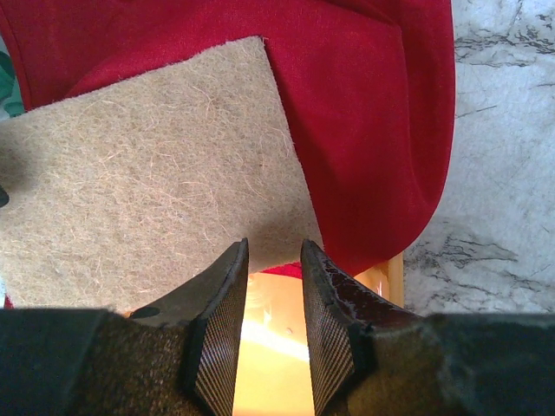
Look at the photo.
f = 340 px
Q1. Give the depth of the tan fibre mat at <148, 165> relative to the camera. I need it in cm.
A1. roughly 15.0 centimetres

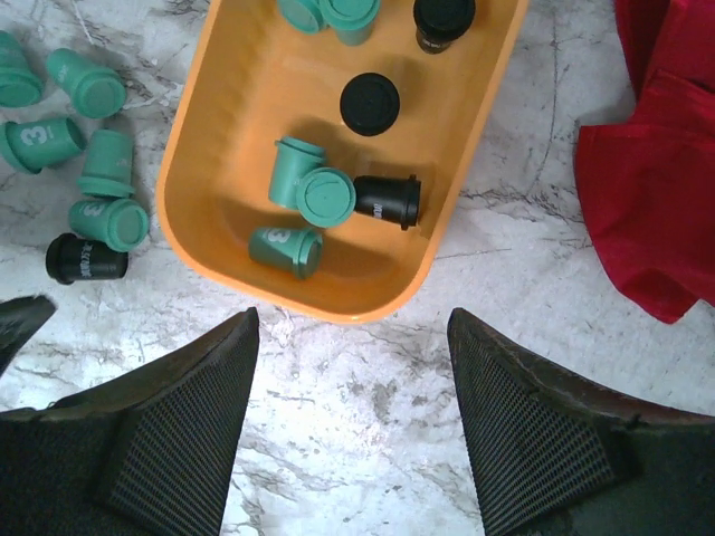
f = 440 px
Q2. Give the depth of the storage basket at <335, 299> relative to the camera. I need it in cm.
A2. roughly 27.3 centimetres

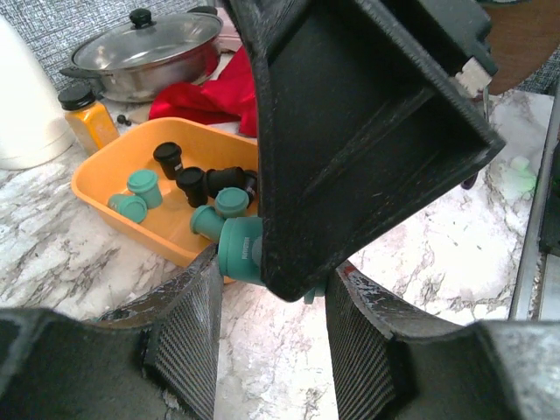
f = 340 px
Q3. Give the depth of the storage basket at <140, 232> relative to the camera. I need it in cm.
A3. roughly 31.8 centimetres

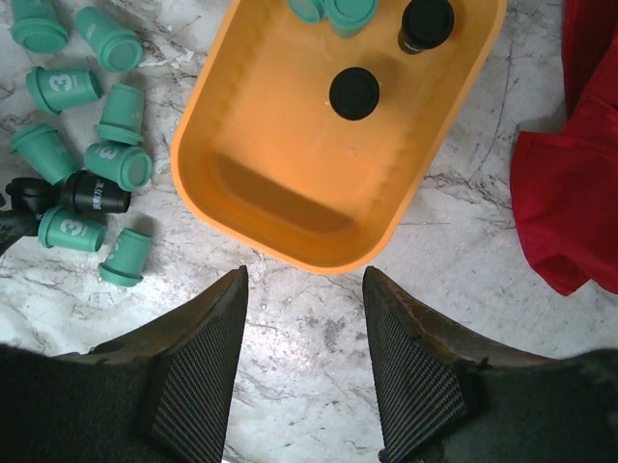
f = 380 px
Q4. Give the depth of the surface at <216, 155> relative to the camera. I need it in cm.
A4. roughly 31.5 centimetres

